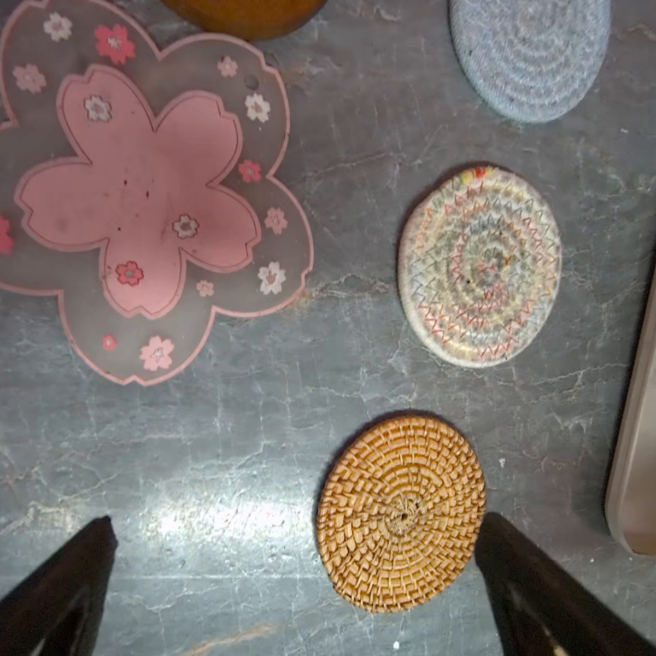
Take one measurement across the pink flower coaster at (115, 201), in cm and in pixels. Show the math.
Real size: about 14.3 cm
Edges: (71, 343), (208, 34)
Size in the image = sqrt((208 - 71)^2 + (343 - 34)^2) = 338 px
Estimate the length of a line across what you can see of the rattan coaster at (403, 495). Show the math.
Real size: about 10.7 cm
Edges: (371, 611), (428, 418)
Size in the image = sqrt((428 - 371)^2 + (611 - 418)^2) = 201 px
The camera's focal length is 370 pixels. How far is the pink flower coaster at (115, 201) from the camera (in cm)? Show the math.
Distance = focal length * real size / size in the image = 370 * 14.3 / 338 = 15.7 cm
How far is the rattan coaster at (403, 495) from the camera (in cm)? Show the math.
Distance = focal length * real size / size in the image = 370 * 10.7 / 201 = 19.7 cm
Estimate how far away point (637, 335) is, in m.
0.253
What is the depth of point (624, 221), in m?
0.241
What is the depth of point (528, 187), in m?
0.211
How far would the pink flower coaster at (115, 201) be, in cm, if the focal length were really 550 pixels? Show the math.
Distance = focal length * real size / size in the image = 550 * 14.3 / 338 = 23.3 cm
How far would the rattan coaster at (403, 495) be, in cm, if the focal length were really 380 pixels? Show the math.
Distance = focal length * real size / size in the image = 380 * 10.7 / 201 = 20.2 cm
